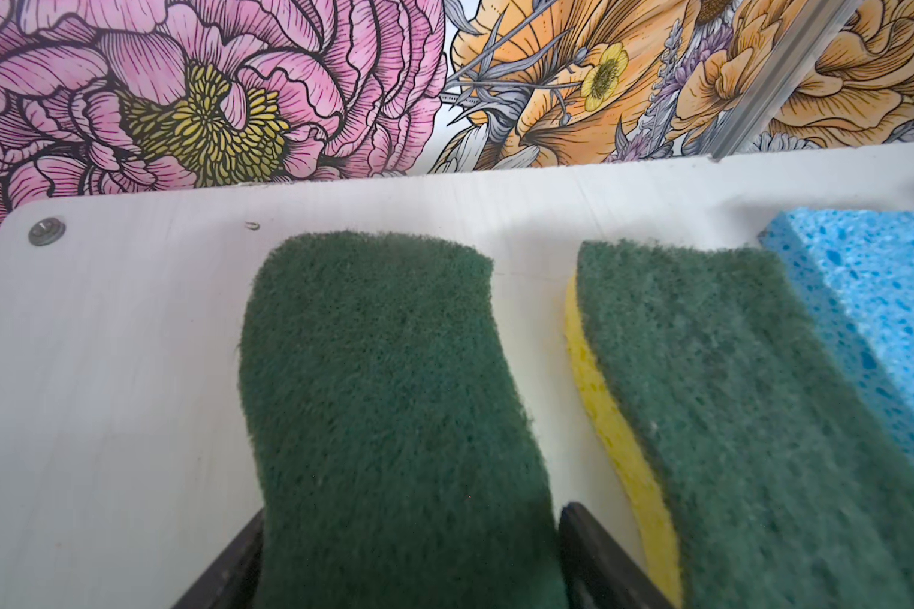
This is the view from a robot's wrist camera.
Input: For the wavy dark-green-on-yellow foam sponge near [835, 573] to reach the blue sponge near [902, 281], which depth direction relative to the camera is needed: farther or closer?
Output: farther
Input: With the wrist camera held in place, toward which side should the wavy dark-green-on-yellow foam sponge near [835, 573] be moved to centre it horizontally in the image?
Output: left
Input: Which horizontal direction must the blue sponge near [902, 281] itself travel to be centred in the picture?
Output: left
Input: Which direction in the image, down or up, should the blue sponge near [902, 281] be moved toward the wavy dark-green-on-yellow foam sponge near [835, 573]?
Output: down
